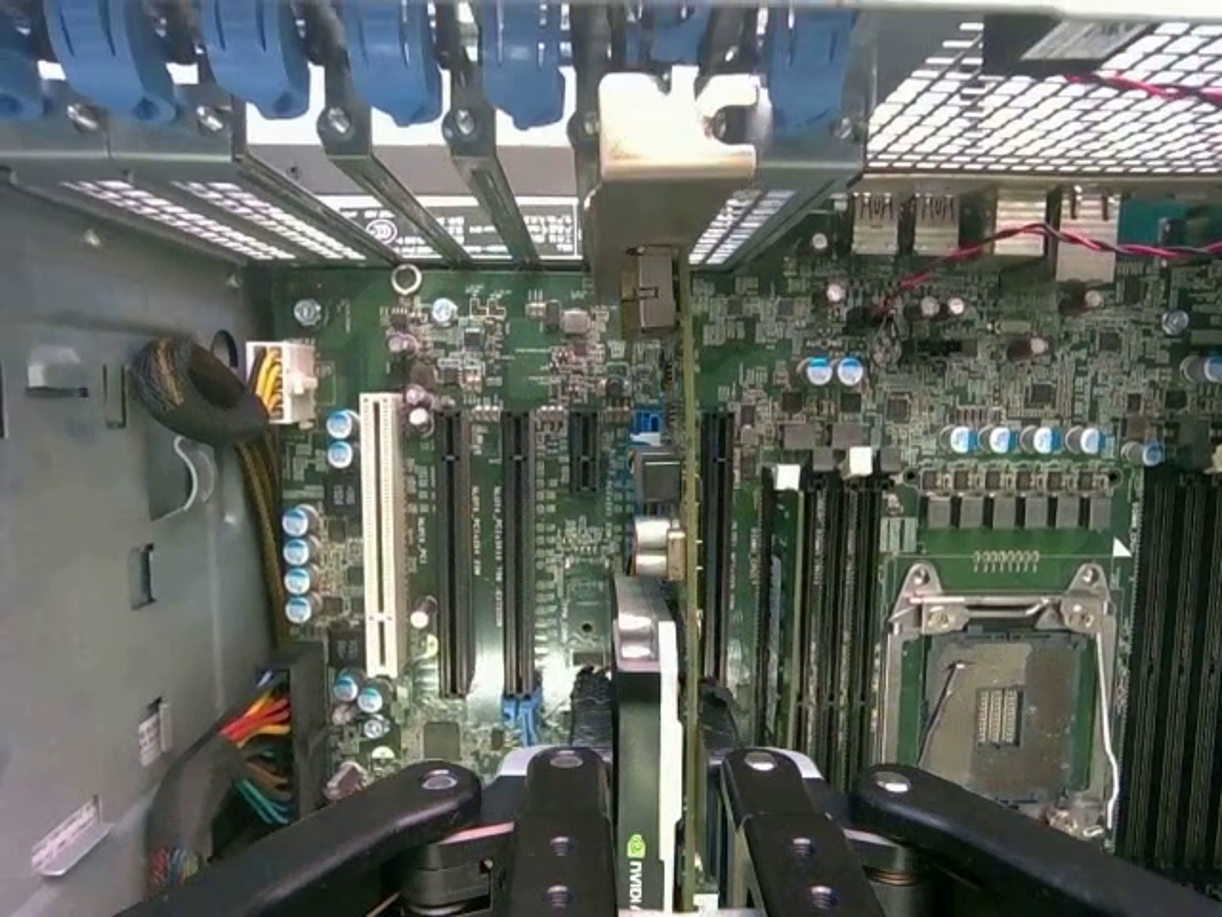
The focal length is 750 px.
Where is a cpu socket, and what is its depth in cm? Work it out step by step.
Position in the image: (993, 698)
Edges: (883, 696), (1110, 696)
Apparent size = 1110 - 883 = 227 px
True size: about 7.1 cm
Depth = focal length * true size / apparent size = 750 * 7.1 / 227 = 23.5 cm
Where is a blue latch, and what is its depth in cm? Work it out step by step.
Position in the image: (392, 46)
Edges: (353, 67), (434, 54)
Apparent size = sqrt((434 - 353)^2 + (67 - 54)^2) = 82 px
True size: about 1.2 cm
Depth = focal length * true size / apparent size = 750 * 1.2 / 82 = 11.0 cm
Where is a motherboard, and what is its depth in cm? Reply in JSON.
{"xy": [764, 344], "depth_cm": 23.3}
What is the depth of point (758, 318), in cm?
23.3
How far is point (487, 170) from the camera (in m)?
0.130
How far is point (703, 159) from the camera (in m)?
0.117
